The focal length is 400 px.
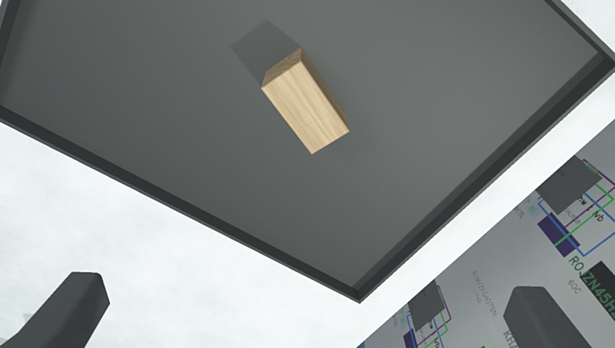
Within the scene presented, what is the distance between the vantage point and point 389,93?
25.9cm

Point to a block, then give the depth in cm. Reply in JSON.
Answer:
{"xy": [305, 101], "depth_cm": 22.7}

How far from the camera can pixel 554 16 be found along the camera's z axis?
23.5 cm

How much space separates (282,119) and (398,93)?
77 mm

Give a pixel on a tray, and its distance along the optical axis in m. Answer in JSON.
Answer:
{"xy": [239, 158], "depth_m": 0.283}

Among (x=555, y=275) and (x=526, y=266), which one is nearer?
(x=555, y=275)

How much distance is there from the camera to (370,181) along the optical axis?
29.3 centimetres

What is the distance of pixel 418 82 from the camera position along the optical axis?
0.838 ft

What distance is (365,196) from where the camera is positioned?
0.984 feet

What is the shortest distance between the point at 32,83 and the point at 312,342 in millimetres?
316

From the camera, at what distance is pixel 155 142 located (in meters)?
0.28

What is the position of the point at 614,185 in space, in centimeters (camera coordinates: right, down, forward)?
(44.6, 1.6, 58.3)

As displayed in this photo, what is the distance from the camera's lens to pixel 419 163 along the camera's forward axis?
286 mm

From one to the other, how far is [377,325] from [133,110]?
0.28 m

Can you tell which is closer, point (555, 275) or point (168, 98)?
point (168, 98)

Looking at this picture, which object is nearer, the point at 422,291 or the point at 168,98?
the point at 168,98

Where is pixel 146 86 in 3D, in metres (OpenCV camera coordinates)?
(-0.103, -0.056, 0.256)

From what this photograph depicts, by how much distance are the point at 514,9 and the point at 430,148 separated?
97 mm

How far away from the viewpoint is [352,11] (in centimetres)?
23.4
